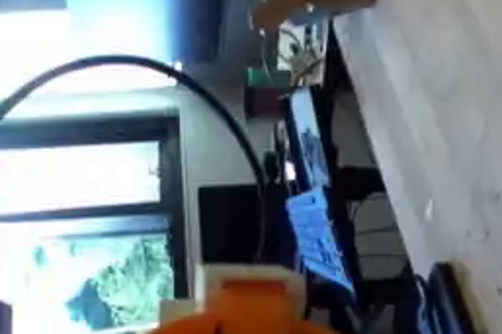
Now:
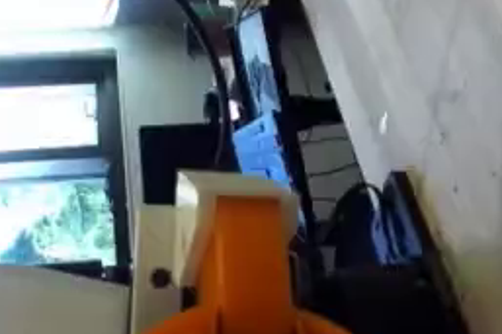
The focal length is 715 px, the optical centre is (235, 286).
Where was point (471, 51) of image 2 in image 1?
out of view
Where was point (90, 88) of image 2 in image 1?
[154, 146]
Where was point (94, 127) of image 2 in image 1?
[156, 184]
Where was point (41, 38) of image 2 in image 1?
[108, 100]
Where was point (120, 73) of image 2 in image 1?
[182, 134]
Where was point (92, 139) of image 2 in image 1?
[154, 196]
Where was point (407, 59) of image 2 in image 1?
[450, 152]
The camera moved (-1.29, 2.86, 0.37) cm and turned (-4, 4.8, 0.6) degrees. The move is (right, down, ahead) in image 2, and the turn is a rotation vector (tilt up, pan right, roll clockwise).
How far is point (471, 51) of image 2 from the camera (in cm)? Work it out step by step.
In image 1: out of view, so can't triangulate
Estimated depth: about 40.1 cm
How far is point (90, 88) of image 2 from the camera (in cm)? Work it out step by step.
In image 1: (154, 146)
Lens distortion: small
Without the rotation = (154, 146) rotated by (4, -4.8, -0.6) degrees = (89, 92)
Shift in y = 92 - 88 = 4 px, too small to triangulate
Estimated depth: about 353.4 cm
